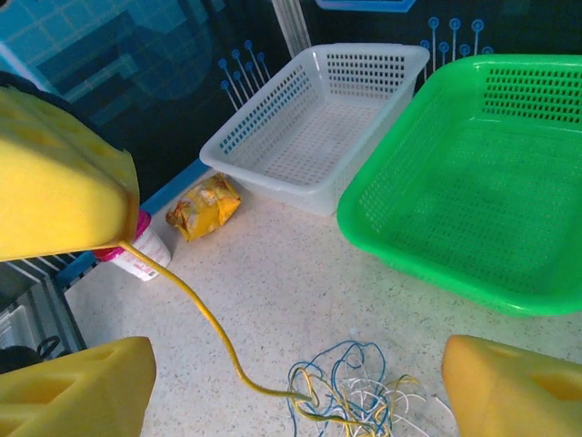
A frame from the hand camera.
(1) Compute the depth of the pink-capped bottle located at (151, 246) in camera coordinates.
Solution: 21.9 in
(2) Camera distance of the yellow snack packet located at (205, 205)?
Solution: 23.3 in
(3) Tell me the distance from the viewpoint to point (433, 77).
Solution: 20.7 in
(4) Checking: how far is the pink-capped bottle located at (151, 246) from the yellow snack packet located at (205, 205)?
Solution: 4.2 in
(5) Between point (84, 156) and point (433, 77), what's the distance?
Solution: 21.3 in
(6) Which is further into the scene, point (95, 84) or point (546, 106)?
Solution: Point (95, 84)
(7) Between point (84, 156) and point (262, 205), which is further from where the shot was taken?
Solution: Point (262, 205)
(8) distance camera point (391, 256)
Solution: 14.2 in
